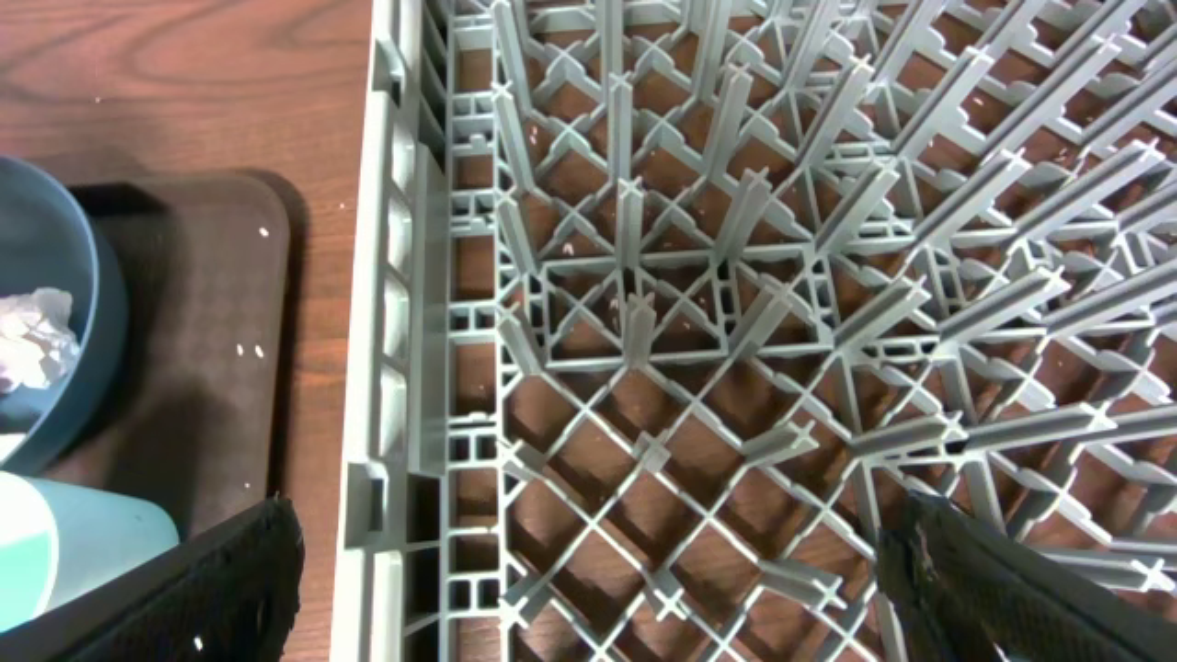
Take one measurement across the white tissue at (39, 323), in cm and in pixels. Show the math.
Actual size ~ 5.3 cm
Endpoints: (39, 289), (39, 387)
Apparent size = 387 - 289 = 98 px
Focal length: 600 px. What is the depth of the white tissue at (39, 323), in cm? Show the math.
Distance from the camera = focal length * actual size / apparent size = 600 * 5.3 / 98 = 32.4 cm
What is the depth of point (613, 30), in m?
0.325
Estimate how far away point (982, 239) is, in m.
0.312
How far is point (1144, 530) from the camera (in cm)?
26.9
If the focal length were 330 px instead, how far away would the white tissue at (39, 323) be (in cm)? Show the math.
Distance from the camera = focal length * actual size / apparent size = 330 * 5.3 / 98 = 17.8 cm
